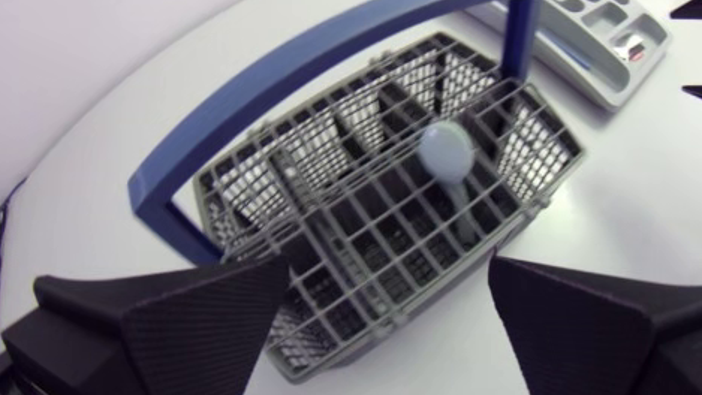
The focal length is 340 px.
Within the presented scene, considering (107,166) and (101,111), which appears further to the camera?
(101,111)

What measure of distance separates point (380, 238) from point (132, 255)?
0.324 m

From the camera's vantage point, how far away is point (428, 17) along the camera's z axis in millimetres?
106

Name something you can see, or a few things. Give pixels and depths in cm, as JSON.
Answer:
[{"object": "basket", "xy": [371, 225], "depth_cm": 17.6}]

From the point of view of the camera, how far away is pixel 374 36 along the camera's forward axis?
0.334 ft

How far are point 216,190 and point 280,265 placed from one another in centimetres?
12.1

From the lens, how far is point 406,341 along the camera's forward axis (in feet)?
0.841

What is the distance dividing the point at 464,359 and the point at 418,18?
0.246 meters

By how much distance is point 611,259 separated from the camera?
0.244m

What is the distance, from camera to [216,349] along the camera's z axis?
0.224 ft

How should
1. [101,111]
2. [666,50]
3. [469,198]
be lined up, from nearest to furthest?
[469,198] < [666,50] < [101,111]

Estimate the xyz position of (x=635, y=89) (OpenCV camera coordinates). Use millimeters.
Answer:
(341, -128, 287)

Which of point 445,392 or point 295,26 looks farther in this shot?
point 295,26

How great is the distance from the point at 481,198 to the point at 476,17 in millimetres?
351

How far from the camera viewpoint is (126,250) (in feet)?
1.126

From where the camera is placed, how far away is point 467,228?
0.171m

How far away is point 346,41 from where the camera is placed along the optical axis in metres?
0.099

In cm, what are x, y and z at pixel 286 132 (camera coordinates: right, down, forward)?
(-4.3, -4.2, 21.9)
